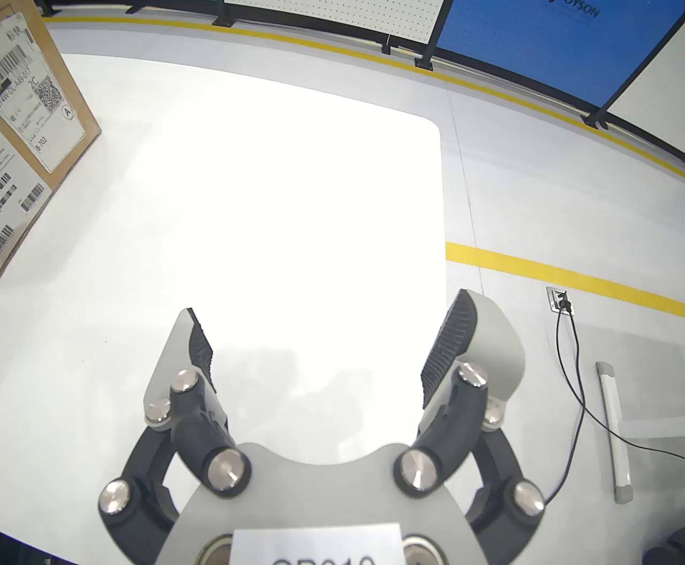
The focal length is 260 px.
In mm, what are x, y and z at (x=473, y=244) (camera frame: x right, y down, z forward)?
(628, -204, 1145)

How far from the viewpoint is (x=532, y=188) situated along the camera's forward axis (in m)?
1.397

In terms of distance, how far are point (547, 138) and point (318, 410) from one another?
2363 mm

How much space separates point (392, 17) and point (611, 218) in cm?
191.6

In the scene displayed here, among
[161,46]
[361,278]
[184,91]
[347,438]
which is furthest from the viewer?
[161,46]

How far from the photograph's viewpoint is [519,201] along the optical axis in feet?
4.355

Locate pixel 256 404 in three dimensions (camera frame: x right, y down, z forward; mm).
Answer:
(-65, 95, 215)

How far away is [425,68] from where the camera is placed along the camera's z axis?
1.791 m

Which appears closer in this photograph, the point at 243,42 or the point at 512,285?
the point at 512,285

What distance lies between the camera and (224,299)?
0.808ft

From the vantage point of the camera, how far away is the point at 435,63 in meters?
1.807

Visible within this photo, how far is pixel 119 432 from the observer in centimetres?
19.4

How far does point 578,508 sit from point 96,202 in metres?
1.329

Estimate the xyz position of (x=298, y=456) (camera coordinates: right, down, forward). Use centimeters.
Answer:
(-2.8, 12.9, 20.2)

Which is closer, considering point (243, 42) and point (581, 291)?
point (581, 291)

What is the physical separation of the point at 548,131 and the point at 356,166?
2.241 meters

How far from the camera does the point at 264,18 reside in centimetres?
167.3

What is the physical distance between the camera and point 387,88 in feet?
5.201

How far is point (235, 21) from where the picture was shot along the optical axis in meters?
1.695

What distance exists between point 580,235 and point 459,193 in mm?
718

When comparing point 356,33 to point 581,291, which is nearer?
point 581,291

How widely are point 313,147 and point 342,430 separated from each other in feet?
1.116

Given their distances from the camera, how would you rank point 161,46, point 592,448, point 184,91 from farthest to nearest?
point 161,46 > point 592,448 > point 184,91
